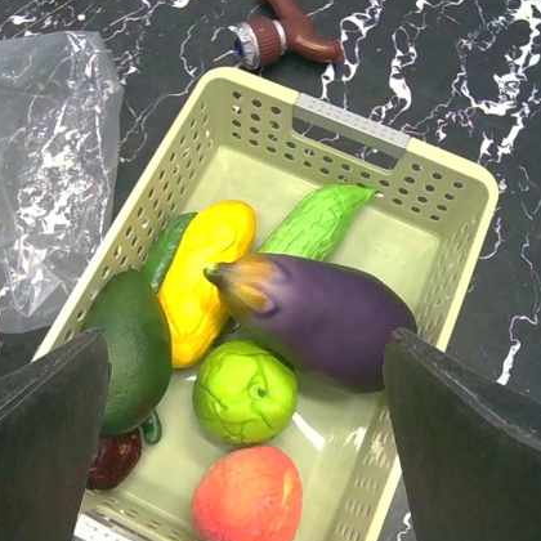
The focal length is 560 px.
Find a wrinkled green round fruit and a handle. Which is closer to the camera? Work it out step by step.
Wrinkled green round fruit: at (245, 384), depth ≈ 32.6 cm
Handle: at (329, 116), depth ≈ 36.8 cm
Comparison: 32.6 < 36.8
Answer: wrinkled green round fruit
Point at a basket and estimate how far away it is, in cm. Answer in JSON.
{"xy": [233, 152], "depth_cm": 44.7}
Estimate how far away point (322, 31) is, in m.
0.50
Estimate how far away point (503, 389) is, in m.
0.10
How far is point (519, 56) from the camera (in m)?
0.49
